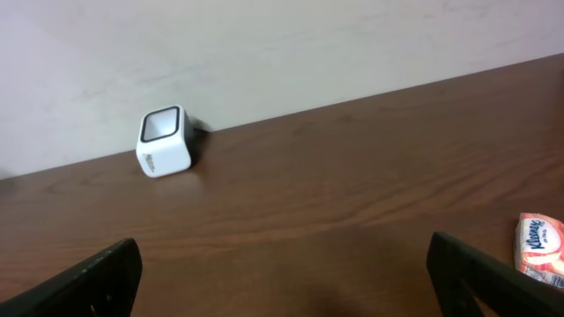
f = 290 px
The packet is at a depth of 22 centimetres.
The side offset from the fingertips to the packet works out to 20 centimetres to the right.
